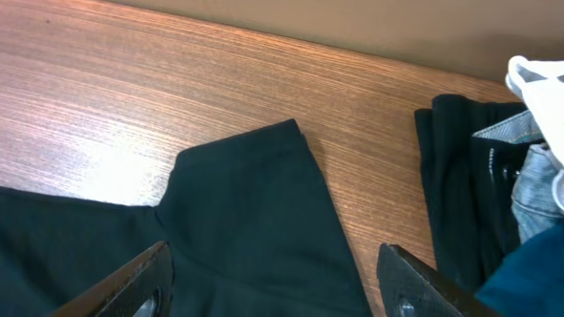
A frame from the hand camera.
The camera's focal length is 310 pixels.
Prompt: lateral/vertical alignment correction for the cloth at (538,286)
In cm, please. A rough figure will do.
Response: right: 14, down: 7

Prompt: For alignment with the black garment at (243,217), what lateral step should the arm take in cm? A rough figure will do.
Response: left: 3

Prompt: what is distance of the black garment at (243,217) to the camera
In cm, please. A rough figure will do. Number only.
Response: 26

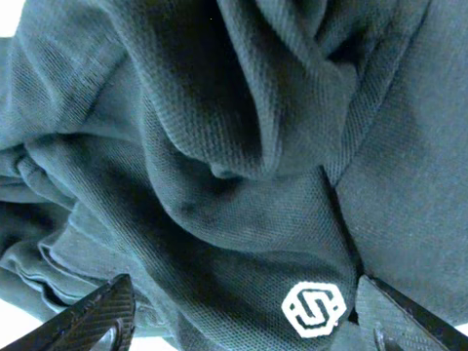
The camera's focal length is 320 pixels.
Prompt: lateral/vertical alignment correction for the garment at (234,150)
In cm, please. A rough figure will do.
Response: left: 0, up: 4

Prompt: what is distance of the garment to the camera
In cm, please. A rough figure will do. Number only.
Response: 8

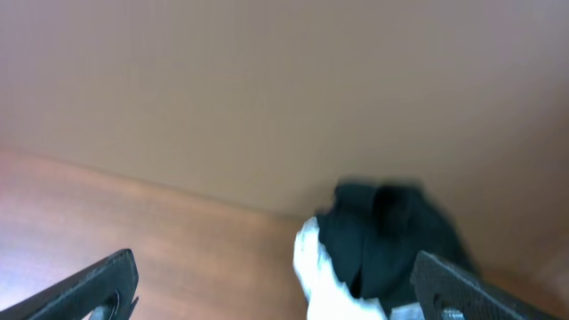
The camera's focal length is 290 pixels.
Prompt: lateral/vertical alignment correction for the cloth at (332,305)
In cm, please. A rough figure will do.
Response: right: 7, down: 28

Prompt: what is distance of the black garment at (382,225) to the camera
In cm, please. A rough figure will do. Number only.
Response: 42

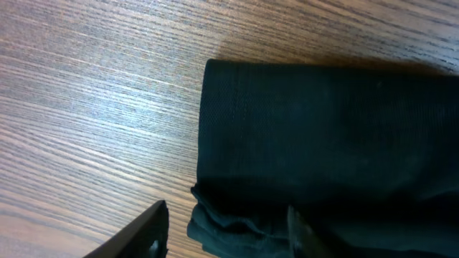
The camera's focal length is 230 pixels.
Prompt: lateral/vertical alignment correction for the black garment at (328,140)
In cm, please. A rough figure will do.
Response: right: 5, up: 2

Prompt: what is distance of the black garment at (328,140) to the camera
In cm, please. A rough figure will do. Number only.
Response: 12

